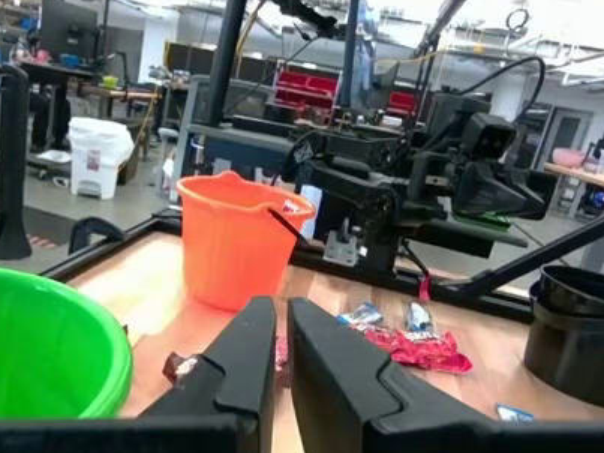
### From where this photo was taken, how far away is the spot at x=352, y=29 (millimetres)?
1198 mm

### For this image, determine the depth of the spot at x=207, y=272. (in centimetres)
54.8 cm

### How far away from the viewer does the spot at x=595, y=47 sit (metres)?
5.033 m

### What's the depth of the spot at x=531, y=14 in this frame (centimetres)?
501.5 cm

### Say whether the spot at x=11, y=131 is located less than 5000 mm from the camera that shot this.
yes

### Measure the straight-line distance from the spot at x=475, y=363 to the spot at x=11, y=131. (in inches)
104.6 in

